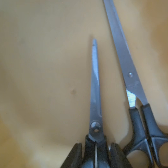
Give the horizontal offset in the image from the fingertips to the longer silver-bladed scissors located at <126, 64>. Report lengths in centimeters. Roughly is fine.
2 cm to the right

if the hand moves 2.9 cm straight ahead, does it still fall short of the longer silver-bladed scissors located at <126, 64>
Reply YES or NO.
NO

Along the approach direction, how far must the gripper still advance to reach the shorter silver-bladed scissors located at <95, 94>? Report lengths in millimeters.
11 mm

